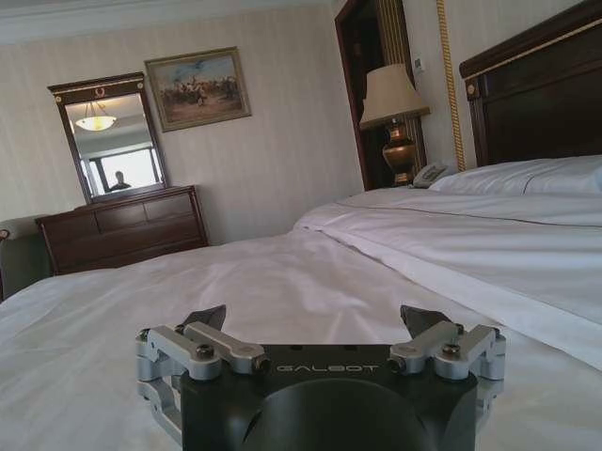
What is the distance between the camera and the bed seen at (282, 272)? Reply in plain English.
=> Looks like 81 centimetres.
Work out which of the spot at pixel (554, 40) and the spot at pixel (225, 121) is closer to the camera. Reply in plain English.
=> The spot at pixel (554, 40) is nearer the lens.
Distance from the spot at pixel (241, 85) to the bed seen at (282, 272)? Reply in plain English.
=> Roughly 288 centimetres in a straight line.
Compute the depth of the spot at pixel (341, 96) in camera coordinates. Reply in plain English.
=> Estimated at 349 centimetres.
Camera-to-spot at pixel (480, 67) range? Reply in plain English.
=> The depth is 171 centimetres.
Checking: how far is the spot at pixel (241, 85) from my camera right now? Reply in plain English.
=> 329 centimetres or so.
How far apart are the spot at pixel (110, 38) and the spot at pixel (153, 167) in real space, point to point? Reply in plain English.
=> Roughly 112 centimetres.
